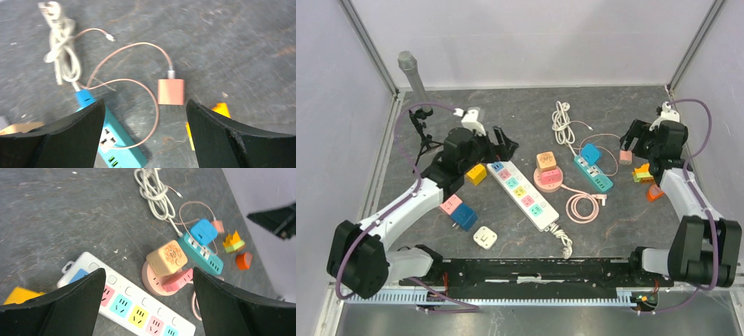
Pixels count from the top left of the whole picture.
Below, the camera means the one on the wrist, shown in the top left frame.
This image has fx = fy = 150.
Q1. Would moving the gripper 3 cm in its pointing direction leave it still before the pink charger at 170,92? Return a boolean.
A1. true

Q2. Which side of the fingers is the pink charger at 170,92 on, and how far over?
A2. right: 4.0 cm

